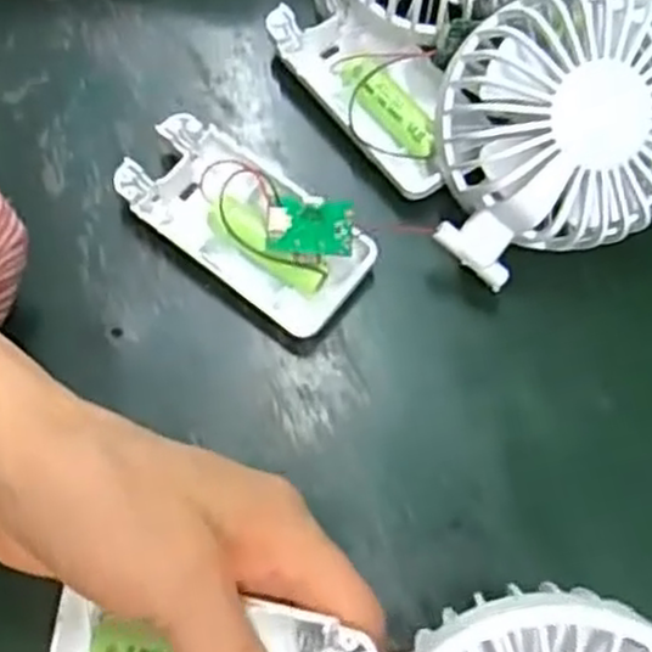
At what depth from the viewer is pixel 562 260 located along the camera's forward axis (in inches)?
13.16

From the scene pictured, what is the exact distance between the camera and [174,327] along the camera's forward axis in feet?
1.058

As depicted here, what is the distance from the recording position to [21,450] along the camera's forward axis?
213 millimetres

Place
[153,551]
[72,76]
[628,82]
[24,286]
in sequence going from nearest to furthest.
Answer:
[153,551] → [628,82] → [24,286] → [72,76]

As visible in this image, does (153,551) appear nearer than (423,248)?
Yes

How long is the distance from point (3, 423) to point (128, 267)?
124 millimetres

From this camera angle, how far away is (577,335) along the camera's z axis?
326mm

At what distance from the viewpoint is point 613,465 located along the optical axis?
31.2 centimetres

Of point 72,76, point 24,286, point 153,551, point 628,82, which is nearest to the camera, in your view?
point 153,551

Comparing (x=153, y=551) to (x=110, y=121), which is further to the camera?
(x=110, y=121)

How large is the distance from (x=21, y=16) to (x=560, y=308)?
24.1 centimetres

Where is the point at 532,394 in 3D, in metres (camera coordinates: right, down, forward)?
(0.073, 0.024, 0.319)

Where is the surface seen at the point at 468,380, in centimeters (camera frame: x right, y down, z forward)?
(5.1, 1.9, 32.1)

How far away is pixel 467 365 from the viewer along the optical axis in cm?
32.3

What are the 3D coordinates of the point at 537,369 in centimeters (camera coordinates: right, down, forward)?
(7.5, 1.6, 32.2)

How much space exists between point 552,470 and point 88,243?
7.36 inches

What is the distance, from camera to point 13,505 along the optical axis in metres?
0.214

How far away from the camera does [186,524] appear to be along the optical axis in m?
0.204

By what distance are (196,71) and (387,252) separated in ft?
0.344

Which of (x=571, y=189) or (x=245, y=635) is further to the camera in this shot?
(x=571, y=189)

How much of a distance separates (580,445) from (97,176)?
20.3 cm

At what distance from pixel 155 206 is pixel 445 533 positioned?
6.17 inches

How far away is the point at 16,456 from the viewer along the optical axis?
212mm
